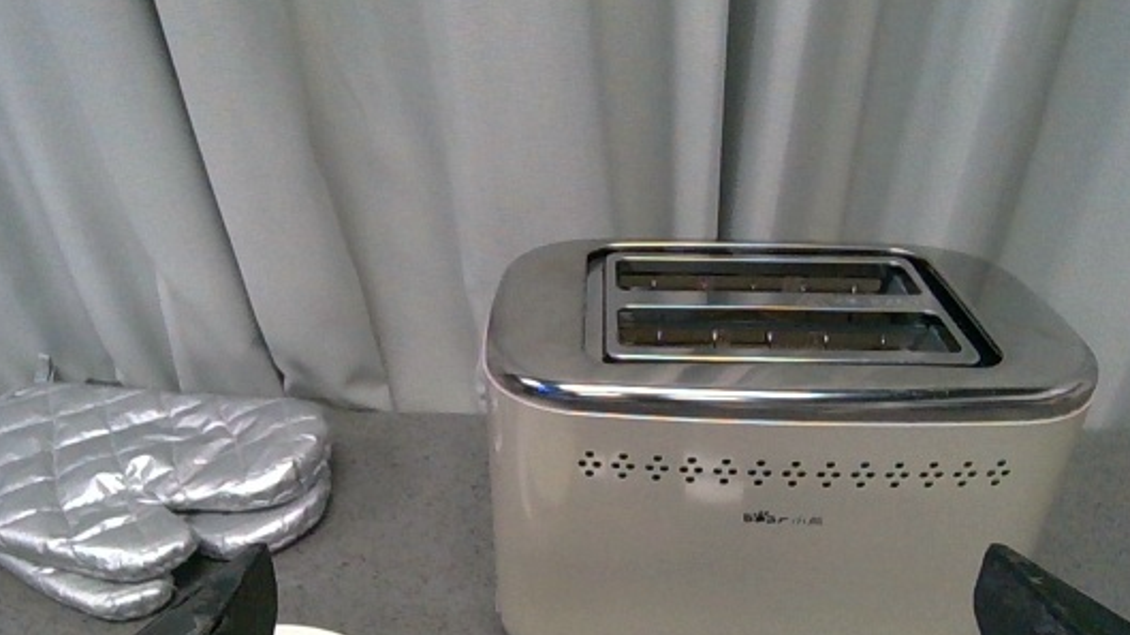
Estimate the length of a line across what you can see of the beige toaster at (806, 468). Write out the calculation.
Actual span ≈ 23.2 cm
Endpoints: (490, 464), (1061, 472)
Span in the image = sqrt((1061 - 490)^2 + (472 - 464)^2) = 571 px
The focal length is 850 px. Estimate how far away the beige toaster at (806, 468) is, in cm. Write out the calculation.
Distance = focal length * actual span / span in the image = 850 * 23.2 / 571 = 34.5 cm
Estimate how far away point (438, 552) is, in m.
0.509
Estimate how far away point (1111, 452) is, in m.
0.581
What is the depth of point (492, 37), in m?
0.485
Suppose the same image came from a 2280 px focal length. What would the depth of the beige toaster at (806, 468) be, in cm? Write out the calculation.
Distance = focal length * actual span / span in the image = 2280 * 23.2 / 571 = 92.6 cm
